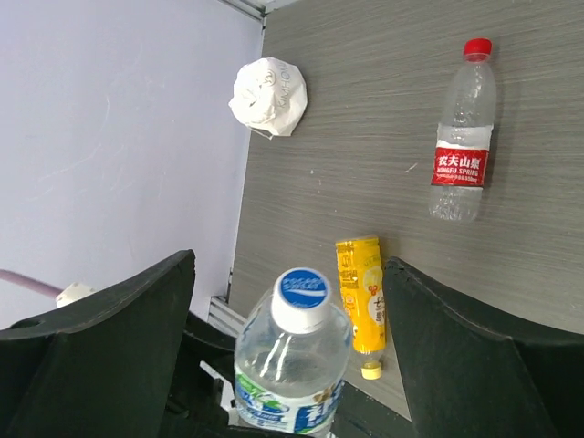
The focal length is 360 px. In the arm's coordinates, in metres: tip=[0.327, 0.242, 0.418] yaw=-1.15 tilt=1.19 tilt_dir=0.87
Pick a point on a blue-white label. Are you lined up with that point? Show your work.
Blue-white label: pixel (303, 286)
Spot straight below the gripper: (537, 262)
Offset right in the picture ~ -0.021 m
Offset up in the picture ~ -0.013 m
Picture right, in the arm's axes = (cos(yaw), sin(yaw)) = (cos(-1.15), sin(-1.15)) = (0.408, -0.913)
Picture up, in the arm's axes = (-sin(yaw), cos(yaw)) = (0.913, 0.408)
Move = offset right * picture right + offset up * picture up = -0.021 * (0.408, -0.913) + (-0.013) * (0.913, 0.408) = (-0.020, 0.014) m
Target = tip + move = (0.327, 0.242) + (-0.020, 0.014) = (0.307, 0.256) m
Length of the move = sqrt((-0.020)**2 + 0.014**2) = 0.024 m
Lined up (within 0.02 m)? 0.024 >= 0.02, so no
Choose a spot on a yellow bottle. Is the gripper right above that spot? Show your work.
Yellow bottle: pixel (358, 255)
Spot straight below the gripper: (537, 262)
Offset right in the picture ~ -0.214 m
Offset up in the picture ~ 0.009 m
Picture right, in the arm's axes = (cos(yaw), sin(yaw)) = (cos(-1.15), sin(-1.15)) = (0.408, -0.913)
Picture up, in the arm's axes = (-sin(yaw), cos(yaw)) = (0.913, 0.408)
Move = offset right * picture right + offset up * picture up = -0.214 * (0.408, -0.913) + 0.009 * (0.913, 0.408) = (-0.079, 0.199) m
Target = tip + move = (0.327, 0.242) + (-0.079, 0.199) = (0.248, 0.441) m
Length of the move = sqrt((-0.079)**2 + 0.199**2) = 0.214 m
Lined up (within 0.02 m)? 0.214 >= 0.02, so no
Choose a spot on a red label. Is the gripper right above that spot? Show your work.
Red label: pixel (457, 166)
Spot straight below the gripper: (537, 262)
Offset right in the picture ~ -0.062 m
Offset up in the picture ~ 0.116 m
Picture right, in the arm's axes = (cos(yaw), sin(yaw)) = (cos(-1.15), sin(-1.15)) = (0.408, -0.913)
Picture up, in the arm's axes = (-sin(yaw), cos(yaw)) = (0.913, 0.408)
Move = offset right * picture right + offset up * picture up = -0.062 * (0.408, -0.913) + 0.116 * (0.913, 0.408) = (0.081, 0.104) m
Target = tip + move = (0.327, 0.242) + (0.081, 0.104) = (0.408, 0.346) m
Length of the move = sqrt(0.081**2 + 0.104**2) = 0.132 m
Lined up (within 0.02 m)? 0.132 >= 0.02, so no
